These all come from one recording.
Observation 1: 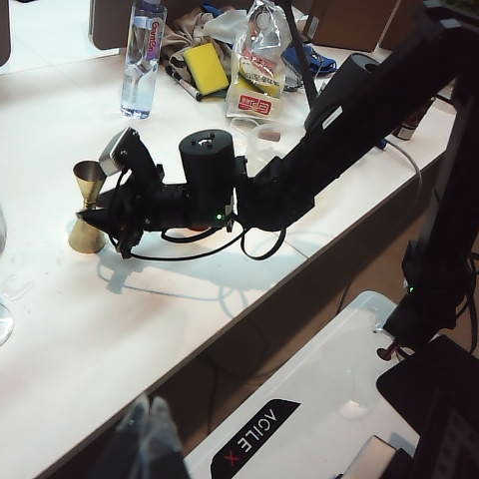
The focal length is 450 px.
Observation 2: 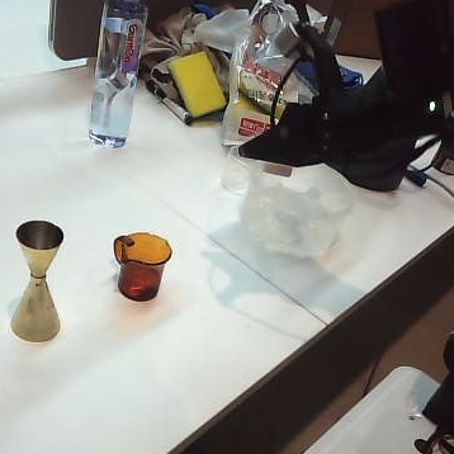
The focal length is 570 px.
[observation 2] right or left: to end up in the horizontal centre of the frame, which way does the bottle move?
right
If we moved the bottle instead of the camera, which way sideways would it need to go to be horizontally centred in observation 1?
right
